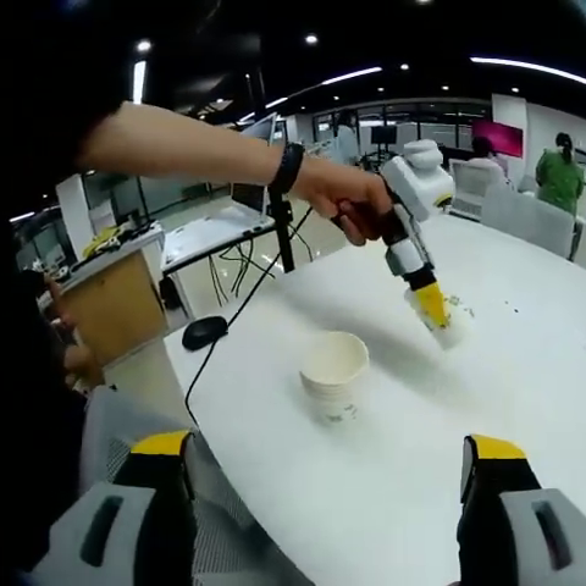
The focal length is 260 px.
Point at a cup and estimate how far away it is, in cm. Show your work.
Position in the image: (338, 357)
Endpoints: (300, 369), (355, 381)
Apparent size = sqrt((355 - 300)**2 + (381 - 369)**2) = 56 px
True size ~ 5.7 cm
Depth = focal length * true size / apparent size = 260 * 5.7 / 56 = 26.5 cm
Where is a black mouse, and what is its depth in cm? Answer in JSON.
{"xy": [208, 330], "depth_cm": 45.6}
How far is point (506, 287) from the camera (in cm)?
53.4
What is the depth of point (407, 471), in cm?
24.6
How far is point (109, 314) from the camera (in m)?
1.302
